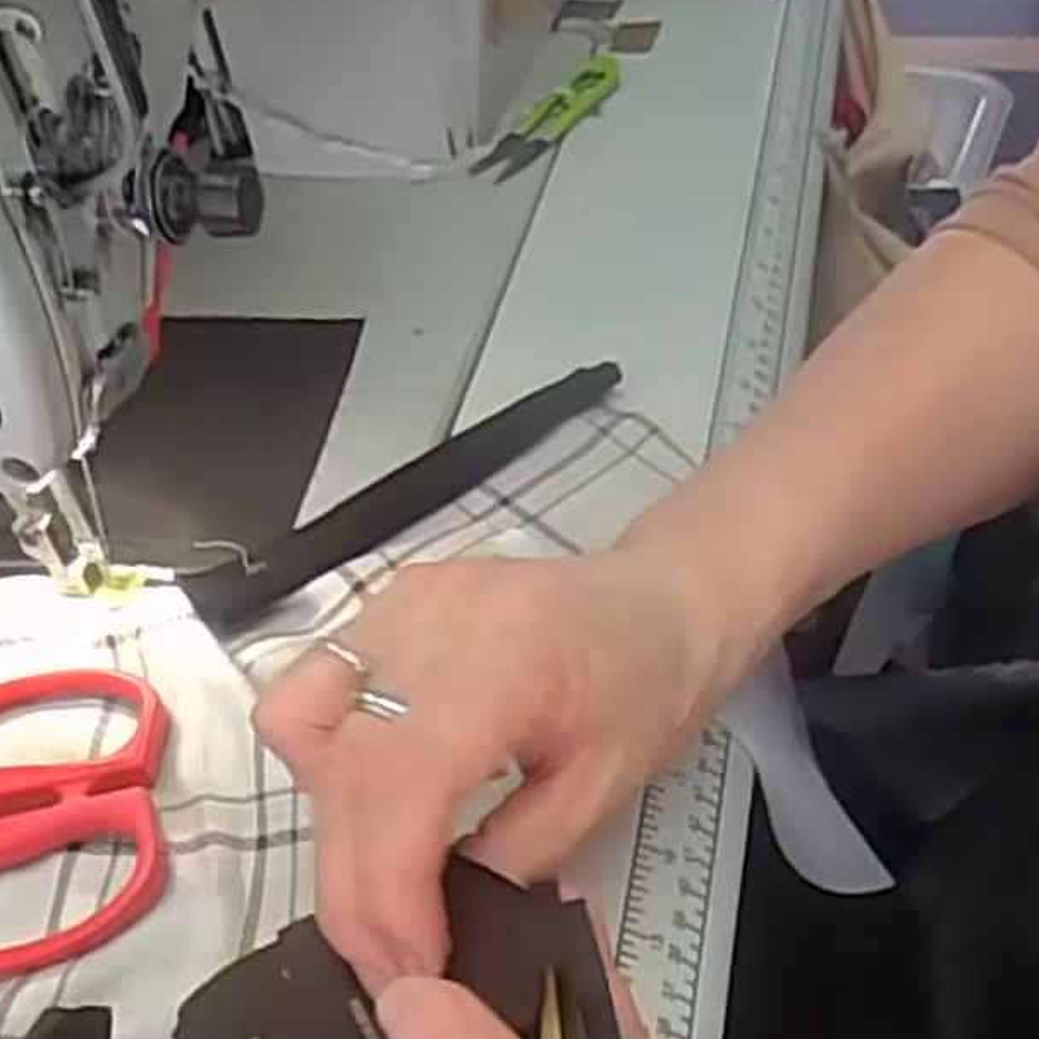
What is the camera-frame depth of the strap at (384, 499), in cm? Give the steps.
Edge pixels: (189, 601), (621, 378)
True size parallel to the image plane: about 16.2 cm
Size in pixels = sqrt((621 - 189)^2 + (601 - 378)^2) = 486 px
Focal length: about 1250 px
Depth = focal length * true size / size in pixels = 1250 * 16.2 / 486 = 41.7 cm
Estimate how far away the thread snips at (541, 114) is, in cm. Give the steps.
Edge pixels: (473, 175), (615, 54)
True size parallel to the image plane: about 8.7 cm
Size in pixels = sqrt((615 - 473)^2 + (175 - 54)^2) = 187 px
Depth = focal length * true size / size in pixels = 1250 * 8.7 / 187 = 58.2 cm
